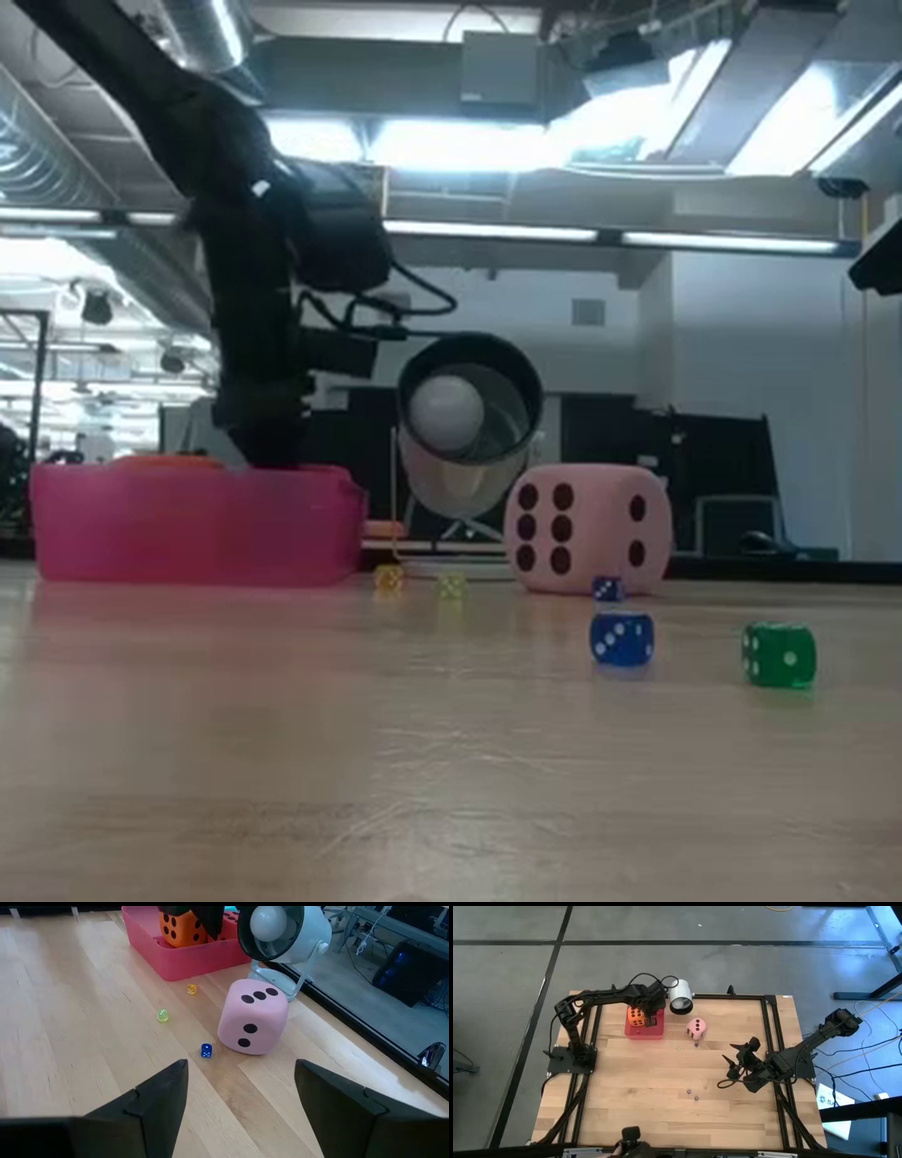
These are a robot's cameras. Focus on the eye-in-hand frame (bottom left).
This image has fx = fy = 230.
lateral correction for the pink die at 253,1017 ... right
gripper advance needed to reach the pink die at 253,1017 ... 16.7 centimeters
